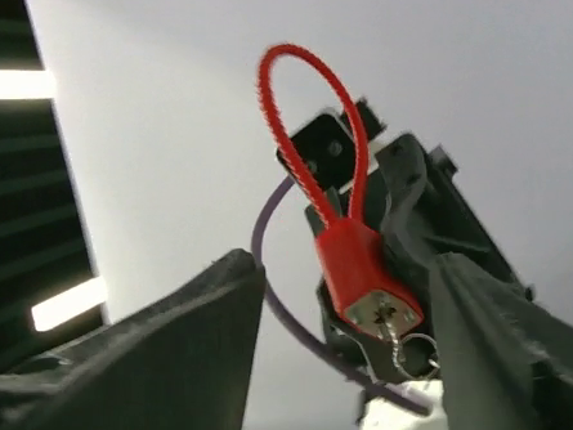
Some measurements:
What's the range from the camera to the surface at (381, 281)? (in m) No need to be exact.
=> ~0.17 metres
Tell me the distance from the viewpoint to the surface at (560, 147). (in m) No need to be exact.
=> ~0.67 metres
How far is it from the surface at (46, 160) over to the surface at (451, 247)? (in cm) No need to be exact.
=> ~312 centimetres
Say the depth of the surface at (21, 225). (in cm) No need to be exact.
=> ~294 centimetres
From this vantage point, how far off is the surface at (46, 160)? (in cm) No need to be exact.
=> ~306 centimetres
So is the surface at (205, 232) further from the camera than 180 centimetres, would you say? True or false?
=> false
